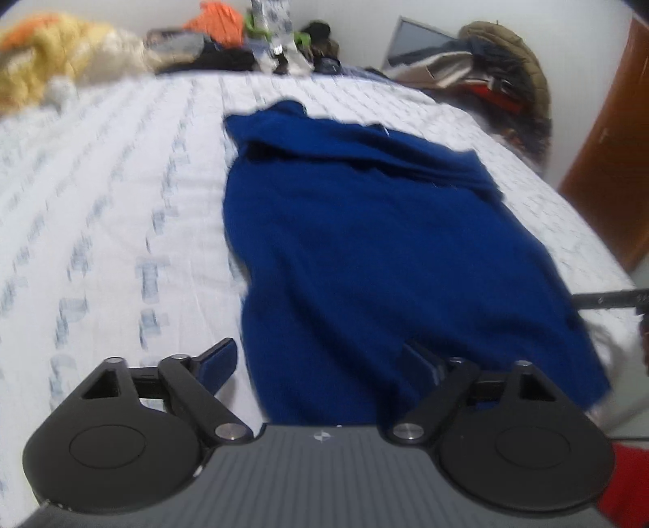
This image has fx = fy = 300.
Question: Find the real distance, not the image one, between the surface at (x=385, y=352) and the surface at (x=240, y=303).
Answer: about 10.0 cm

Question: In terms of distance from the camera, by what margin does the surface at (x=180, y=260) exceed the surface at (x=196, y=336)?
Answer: about 3.6 cm

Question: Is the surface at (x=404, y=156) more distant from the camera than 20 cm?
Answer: yes

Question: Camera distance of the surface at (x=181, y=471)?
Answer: about 4.5 cm

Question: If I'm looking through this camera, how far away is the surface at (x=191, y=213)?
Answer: about 24.4 cm

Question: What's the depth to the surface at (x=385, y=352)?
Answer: about 18.3 cm

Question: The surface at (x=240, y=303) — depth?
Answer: about 19.7 cm

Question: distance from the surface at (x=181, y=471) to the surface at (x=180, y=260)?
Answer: about 18.6 cm

